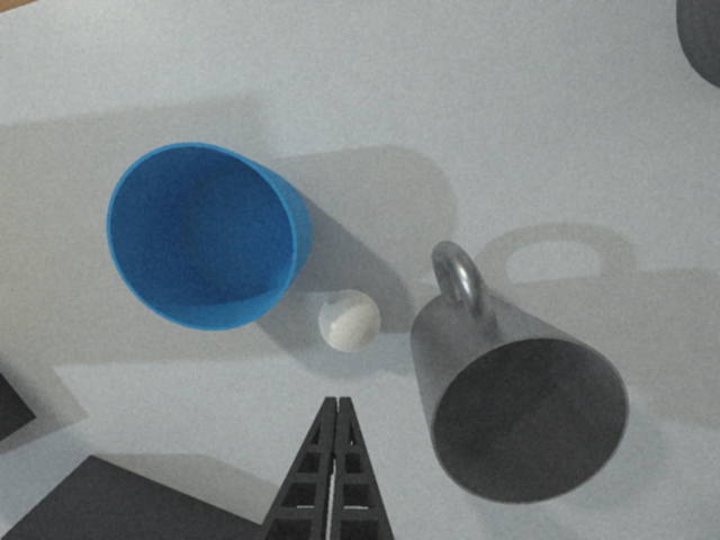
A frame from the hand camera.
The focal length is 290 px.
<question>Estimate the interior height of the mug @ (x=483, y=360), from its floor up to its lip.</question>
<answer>Around 7.0 centimetres</answer>
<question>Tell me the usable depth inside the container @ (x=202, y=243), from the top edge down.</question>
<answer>Around 4.4 centimetres</answer>
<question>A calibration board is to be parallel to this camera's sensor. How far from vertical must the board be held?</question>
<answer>Around 77°</answer>
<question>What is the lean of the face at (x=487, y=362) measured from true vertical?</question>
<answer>Around 90°</answer>
